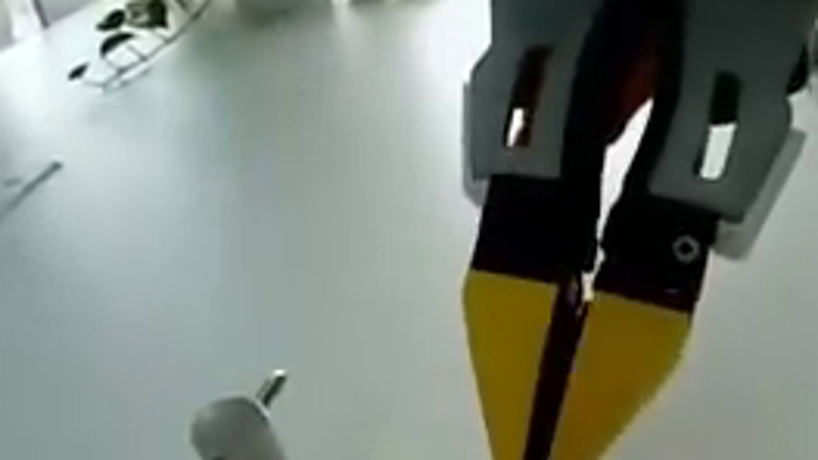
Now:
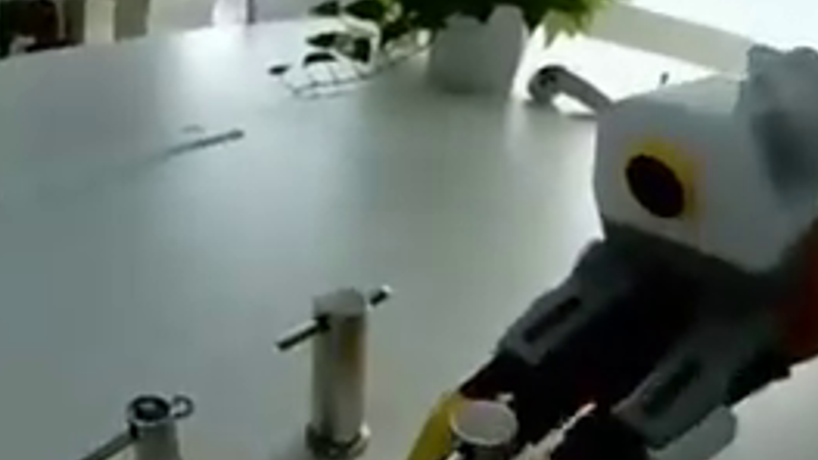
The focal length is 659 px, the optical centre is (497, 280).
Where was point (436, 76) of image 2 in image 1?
[246, 9]
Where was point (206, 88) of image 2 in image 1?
[12, 124]
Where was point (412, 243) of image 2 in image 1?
[284, 226]
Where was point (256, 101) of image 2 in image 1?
[66, 115]
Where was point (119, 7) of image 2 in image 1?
out of view
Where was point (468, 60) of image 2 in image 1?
out of view
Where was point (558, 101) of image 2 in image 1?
out of view
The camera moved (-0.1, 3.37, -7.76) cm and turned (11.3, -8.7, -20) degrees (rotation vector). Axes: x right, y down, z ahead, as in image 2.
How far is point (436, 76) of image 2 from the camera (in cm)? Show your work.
Match in image 1: (246, 9)
Lens distortion: too large to triangulate
Depth: about 90.1 cm
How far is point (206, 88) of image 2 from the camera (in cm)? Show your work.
Match in image 1: (12, 124)
Lens distortion: too large to triangulate
Depth: about 70.3 cm
